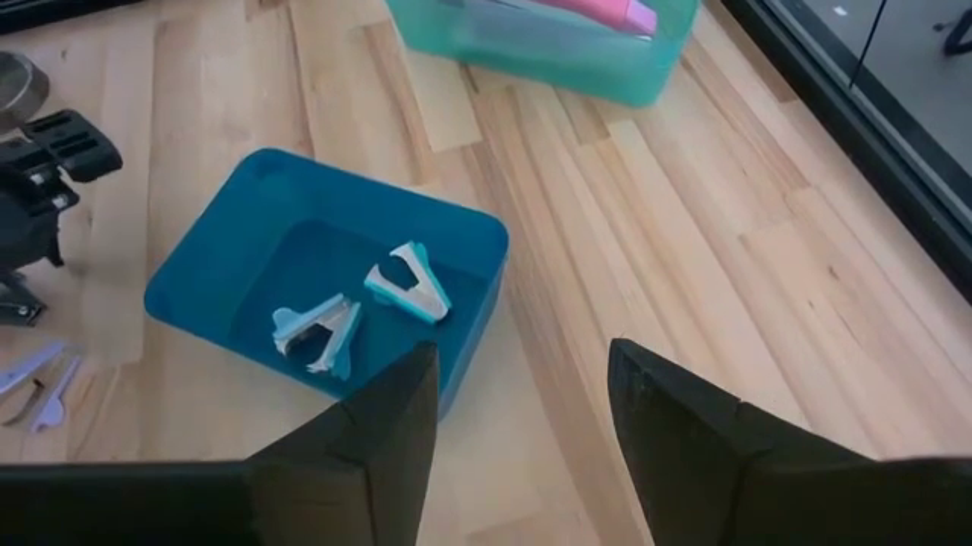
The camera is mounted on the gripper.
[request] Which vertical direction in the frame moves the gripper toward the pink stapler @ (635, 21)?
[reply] Up.
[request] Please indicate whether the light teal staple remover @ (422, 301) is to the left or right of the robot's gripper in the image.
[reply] Left.
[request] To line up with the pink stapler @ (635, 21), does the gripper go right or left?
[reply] Right.
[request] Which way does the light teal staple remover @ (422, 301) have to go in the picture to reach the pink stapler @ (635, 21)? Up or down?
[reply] Up.
